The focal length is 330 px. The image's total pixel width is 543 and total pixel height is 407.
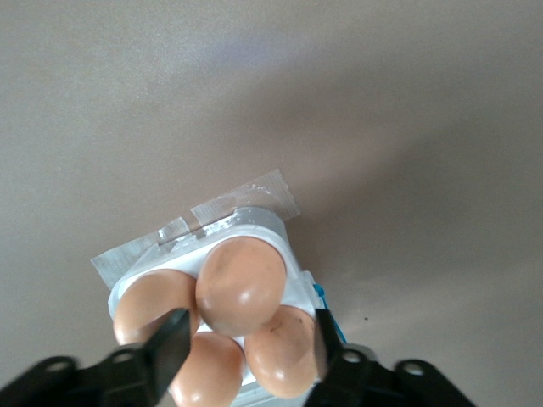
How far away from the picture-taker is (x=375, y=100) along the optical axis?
0.563ft

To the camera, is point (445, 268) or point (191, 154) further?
point (445, 268)

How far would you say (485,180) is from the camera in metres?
0.18

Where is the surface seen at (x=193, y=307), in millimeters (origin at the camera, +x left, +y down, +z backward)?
(41, 52, -166)

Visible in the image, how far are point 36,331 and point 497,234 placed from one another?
12.13 inches

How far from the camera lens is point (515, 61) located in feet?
0.54

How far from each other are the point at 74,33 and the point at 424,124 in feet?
0.61

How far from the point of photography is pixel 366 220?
19.4 centimetres

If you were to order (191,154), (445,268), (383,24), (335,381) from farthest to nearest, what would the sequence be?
(445,268) → (191,154) → (383,24) → (335,381)

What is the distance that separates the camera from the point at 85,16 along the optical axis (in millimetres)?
160

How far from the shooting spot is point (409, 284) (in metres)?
0.21

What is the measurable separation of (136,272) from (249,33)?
13.7cm

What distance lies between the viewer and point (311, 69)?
16.7 centimetres

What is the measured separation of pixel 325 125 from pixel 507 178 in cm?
10.9

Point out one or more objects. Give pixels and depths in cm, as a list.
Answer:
- box (280, 238): 16.8 cm

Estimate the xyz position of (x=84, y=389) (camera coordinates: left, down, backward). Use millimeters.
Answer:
(60, 59, -103)

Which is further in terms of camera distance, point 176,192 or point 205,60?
point 176,192

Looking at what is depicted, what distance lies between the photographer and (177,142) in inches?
7.11
